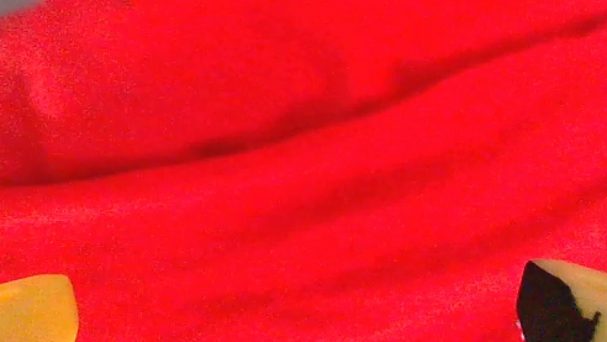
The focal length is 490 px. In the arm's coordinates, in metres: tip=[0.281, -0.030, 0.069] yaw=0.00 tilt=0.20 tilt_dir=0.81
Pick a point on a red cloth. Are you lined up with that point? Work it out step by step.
Red cloth: pixel (293, 124)
Where the gripper would land: (270, 167)
Gap right in the picture ≈ 0.007 m
Gap up in the picture ≈ 0.012 m
Picture right, in the arm's axes = (cos(yaw), sin(yaw)) = (cos(0.00), sin(0.00)) = (1.000, 0.000)
Picture up, in the arm's axes = (-sin(yaw), cos(yaw)) = (0.000, 1.000)
Move = gap right × picture right + gap up × picture up = 0.007 × (1.000, 0.000) + 0.012 × (0.000, 1.000) = (0.007, 0.012) m
Goal = tip + move = (0.281, -0.030) + (0.007, 0.012) = (0.288, -0.018) m
Length of the move = √(0.007² + 0.012²) = 0.014 m
Lined up (within 0.02 m)? 0.014 < 0.02, so yes
